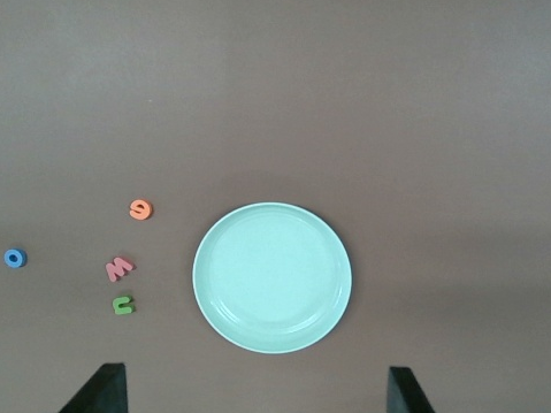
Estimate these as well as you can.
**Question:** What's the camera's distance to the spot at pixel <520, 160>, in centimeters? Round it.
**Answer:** 53 cm

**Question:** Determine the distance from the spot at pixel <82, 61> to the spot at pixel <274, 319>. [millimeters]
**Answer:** 400 mm

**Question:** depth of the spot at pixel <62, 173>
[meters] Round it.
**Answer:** 0.57 m

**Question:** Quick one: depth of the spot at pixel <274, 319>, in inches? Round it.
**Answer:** 23 in

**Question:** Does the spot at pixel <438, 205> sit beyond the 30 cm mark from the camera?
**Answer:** Yes

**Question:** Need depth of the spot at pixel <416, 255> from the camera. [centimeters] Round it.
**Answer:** 56 cm

